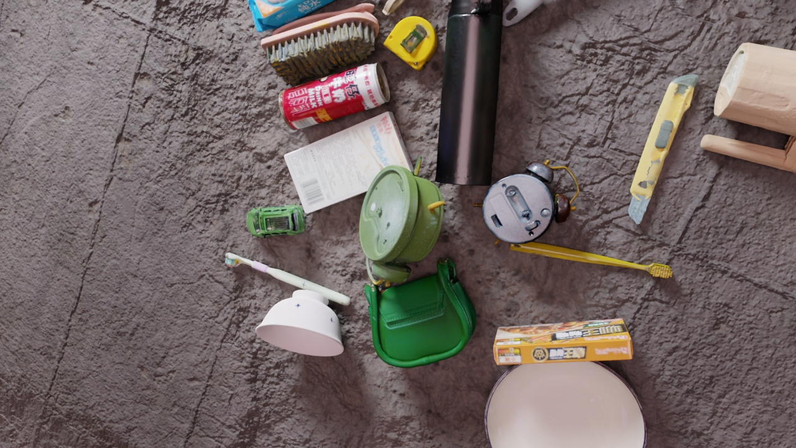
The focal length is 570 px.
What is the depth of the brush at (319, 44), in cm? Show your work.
Opposite edges: (268, 61), (379, 24)
Actual size across the line of sight ≈ 14.6 cm
Apparent size = sqrt((379 - 268)^2 + (61 - 24)^2) = 117 px
Depth = focal length * actual size / apparent size = 570 * 14.6 / 117 = 71.1 cm
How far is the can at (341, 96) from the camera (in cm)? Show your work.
Opposite edges: (282, 112), (387, 80)
Actual size across the line of sight ≈ 14.0 cm
Apparent size = sqrt((387 - 282)^2 + (112 - 80)^2) = 110 px
Depth = focal length * actual size / apparent size = 570 * 14.0 / 110 = 72.5 cm
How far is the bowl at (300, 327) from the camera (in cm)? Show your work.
Opposite edges: (255, 328), (340, 328)
Actual size across the line of sight ≈ 11.3 cm
Apparent size = 340 - 255 = 85 px
Depth = focal length * actual size / apparent size = 570 * 11.3 / 85 = 75.8 cm
